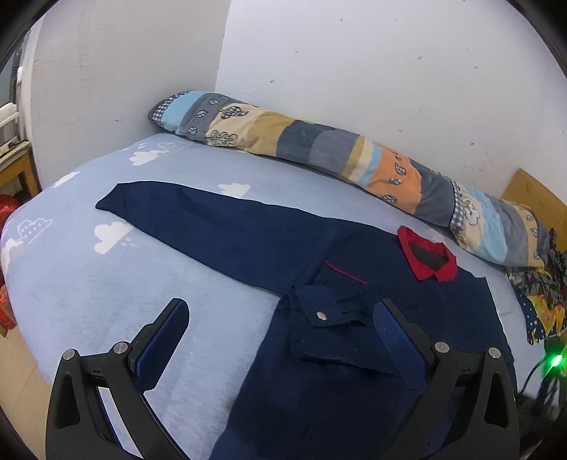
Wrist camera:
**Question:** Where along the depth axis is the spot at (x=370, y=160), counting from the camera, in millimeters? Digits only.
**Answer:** 606

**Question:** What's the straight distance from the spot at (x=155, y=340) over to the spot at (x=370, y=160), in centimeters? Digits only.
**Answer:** 68.6

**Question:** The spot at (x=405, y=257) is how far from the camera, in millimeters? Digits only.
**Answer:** 419

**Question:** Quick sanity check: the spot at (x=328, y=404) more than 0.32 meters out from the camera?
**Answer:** No.

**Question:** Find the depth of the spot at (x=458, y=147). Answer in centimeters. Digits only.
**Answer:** 83.9

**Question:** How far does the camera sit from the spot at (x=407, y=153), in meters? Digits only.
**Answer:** 0.985

